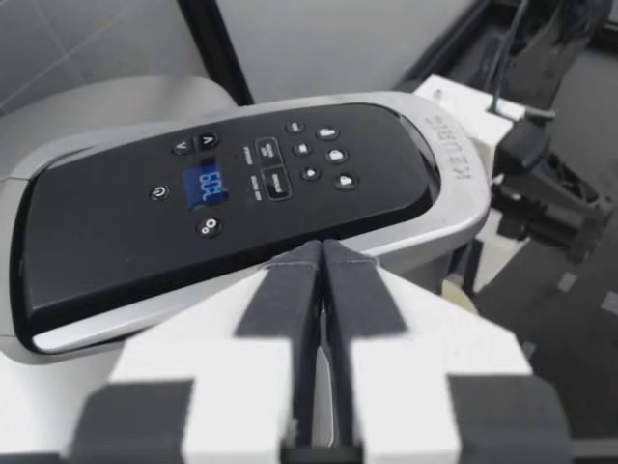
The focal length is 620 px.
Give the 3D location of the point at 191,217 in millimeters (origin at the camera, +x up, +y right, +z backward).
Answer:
(4, -56, -251)

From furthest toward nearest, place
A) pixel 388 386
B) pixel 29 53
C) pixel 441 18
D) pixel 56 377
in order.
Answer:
pixel 441 18
pixel 29 53
pixel 56 377
pixel 388 386

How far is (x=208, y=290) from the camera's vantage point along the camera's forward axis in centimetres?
23.5

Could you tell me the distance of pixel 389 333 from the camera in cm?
7.2

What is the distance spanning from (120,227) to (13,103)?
0.171 metres

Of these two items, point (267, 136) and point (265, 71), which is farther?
point (265, 71)

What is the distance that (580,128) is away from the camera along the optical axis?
0.576 meters

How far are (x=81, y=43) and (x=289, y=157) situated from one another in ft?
0.665

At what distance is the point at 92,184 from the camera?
27.0 cm

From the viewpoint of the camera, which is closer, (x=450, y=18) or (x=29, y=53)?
(x=29, y=53)

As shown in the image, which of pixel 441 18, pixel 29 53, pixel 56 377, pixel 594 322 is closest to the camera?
pixel 56 377

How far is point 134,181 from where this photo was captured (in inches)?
10.52

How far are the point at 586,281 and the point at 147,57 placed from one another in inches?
15.50

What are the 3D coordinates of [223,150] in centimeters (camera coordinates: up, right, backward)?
(3.4, -4.6, -27.3)

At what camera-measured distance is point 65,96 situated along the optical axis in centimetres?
33.1

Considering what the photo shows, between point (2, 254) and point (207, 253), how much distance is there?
90mm

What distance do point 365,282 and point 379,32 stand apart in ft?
1.814

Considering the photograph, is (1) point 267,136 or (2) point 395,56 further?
(2) point 395,56

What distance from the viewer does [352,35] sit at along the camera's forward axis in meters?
0.578

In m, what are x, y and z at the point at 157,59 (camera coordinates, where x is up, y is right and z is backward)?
(0.120, -0.121, -0.436)

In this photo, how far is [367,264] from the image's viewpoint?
0.103 meters

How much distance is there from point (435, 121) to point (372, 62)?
0.353m

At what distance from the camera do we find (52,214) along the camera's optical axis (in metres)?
0.264
